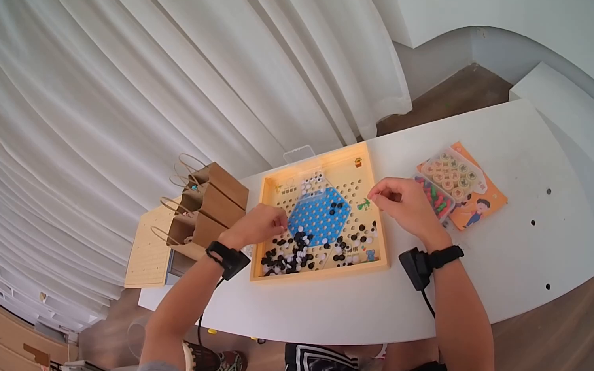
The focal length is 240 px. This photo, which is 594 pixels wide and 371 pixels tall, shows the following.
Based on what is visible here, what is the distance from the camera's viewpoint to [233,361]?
951 mm

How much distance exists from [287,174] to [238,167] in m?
0.510

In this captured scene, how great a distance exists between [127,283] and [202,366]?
514mm

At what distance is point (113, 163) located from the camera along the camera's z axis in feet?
2.965

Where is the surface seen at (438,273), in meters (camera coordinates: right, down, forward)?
(0.215, 0.134, 0.305)

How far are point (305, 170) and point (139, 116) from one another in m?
0.744

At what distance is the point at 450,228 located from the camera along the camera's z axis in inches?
15.01

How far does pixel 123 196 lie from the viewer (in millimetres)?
1007

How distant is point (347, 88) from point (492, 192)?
787 millimetres

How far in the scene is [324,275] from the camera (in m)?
0.469

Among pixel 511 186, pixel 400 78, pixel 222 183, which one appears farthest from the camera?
pixel 400 78

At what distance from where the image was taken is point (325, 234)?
51.9cm

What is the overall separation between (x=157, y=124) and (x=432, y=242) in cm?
103.0

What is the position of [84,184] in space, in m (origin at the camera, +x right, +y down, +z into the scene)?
(-1.078, -0.001, 0.879)

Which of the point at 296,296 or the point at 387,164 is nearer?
the point at 296,296

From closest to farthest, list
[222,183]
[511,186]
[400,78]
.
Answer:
1. [511,186]
2. [222,183]
3. [400,78]

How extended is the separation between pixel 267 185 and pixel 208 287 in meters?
0.347

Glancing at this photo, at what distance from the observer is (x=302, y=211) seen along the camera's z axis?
0.587 m

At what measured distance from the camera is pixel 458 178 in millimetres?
404

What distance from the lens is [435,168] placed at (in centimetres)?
44.3

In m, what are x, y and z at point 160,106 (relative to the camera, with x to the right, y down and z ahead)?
(-0.528, -0.307, 0.801)
